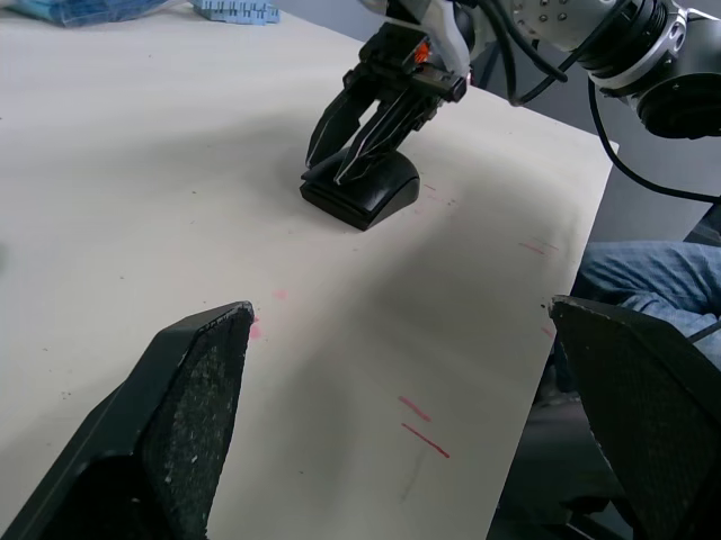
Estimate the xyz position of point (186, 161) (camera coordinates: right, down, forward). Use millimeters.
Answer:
(-119, -73, 302)

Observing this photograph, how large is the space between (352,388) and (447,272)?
0.117 metres

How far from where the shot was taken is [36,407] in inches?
5.65

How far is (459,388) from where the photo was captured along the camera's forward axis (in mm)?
201

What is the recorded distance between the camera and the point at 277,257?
0.798ft

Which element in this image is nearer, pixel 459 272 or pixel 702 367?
pixel 702 367

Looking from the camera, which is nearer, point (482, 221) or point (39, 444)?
point (39, 444)

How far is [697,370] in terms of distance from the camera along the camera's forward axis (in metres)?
0.065

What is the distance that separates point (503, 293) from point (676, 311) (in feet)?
2.417

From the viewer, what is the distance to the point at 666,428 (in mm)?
65

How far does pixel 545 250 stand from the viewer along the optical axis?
33.7 cm

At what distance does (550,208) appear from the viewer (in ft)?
1.339

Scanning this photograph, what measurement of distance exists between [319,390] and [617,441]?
0.122 metres

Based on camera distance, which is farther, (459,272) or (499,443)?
(459,272)

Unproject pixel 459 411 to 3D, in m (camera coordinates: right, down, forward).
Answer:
(0.042, 0.061, 0.191)

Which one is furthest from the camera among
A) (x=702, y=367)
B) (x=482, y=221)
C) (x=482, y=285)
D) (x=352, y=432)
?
(x=482, y=221)

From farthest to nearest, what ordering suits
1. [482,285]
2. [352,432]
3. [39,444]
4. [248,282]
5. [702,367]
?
[482,285] > [248,282] > [352,432] > [39,444] > [702,367]

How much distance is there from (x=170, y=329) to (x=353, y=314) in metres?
0.150

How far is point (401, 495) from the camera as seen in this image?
154 millimetres

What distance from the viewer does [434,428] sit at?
18.1cm

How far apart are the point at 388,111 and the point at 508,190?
0.189 meters

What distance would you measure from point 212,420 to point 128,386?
0.019 meters

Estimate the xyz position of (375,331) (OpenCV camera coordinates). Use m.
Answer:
(0.007, 0.030, 0.216)
